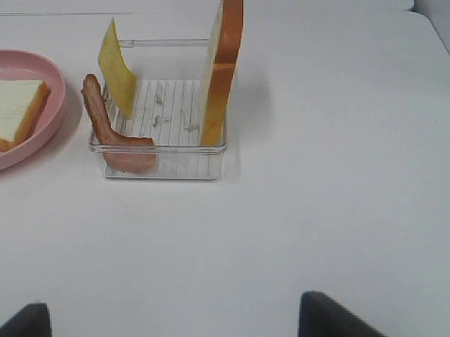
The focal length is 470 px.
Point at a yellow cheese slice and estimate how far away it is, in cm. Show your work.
Pixel: (120, 79)
Edges: (104, 38), (133, 111)
Size in pixels = √((133 − 104)² + (111 − 38)²) = 79 px
True size ≈ 8.9 cm
Depth = focal length × true size / size in pixels = 470 × 8.9 / 79 = 52.9 cm
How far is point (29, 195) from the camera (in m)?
0.474
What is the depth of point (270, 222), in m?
0.435
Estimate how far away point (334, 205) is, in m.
0.444
